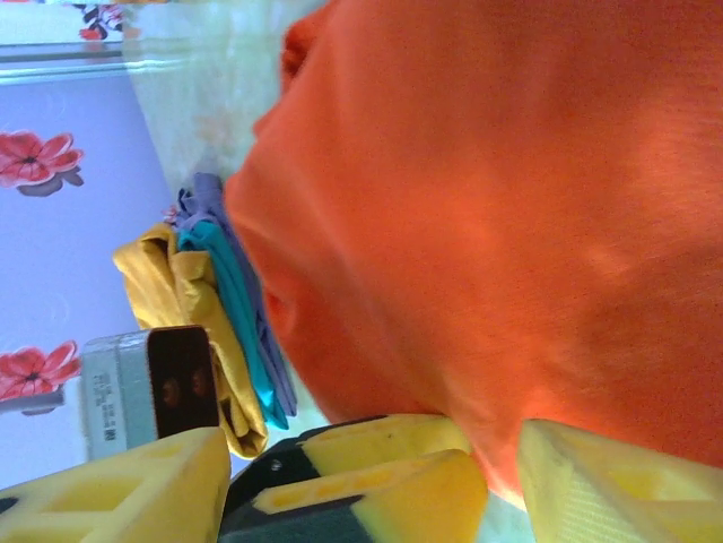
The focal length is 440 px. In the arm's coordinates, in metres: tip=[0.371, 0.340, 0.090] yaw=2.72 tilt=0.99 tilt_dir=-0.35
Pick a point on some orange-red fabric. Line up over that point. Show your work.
Orange-red fabric: at (476, 195)
Spot straight below the gripper: (559, 339)
Gap right in the image ≈ -0.032 m
Gap up in the image ≈ 0.034 m
Image right, in the arm's axes = (cos(yaw), sin(yaw)) = (cos(2.72), sin(2.72)) = (-0.912, 0.409)
Image up, in the arm's axes = (-sin(yaw), cos(yaw)) = (-0.409, -0.912)
Move = gap right × image right + gap up × image up = -0.032 × (-0.912, 0.409) + 0.034 × (-0.409, -0.912) = (0.015, -0.044) m
New position = tip + move = (0.371, 0.340) + (0.015, -0.044) = (0.386, 0.296) m
Distance to move = √(0.015² + (-0.044)²) = 0.046 m
Already lined up (within 0.02 m)? 0.046 ≥ 0.02, so no
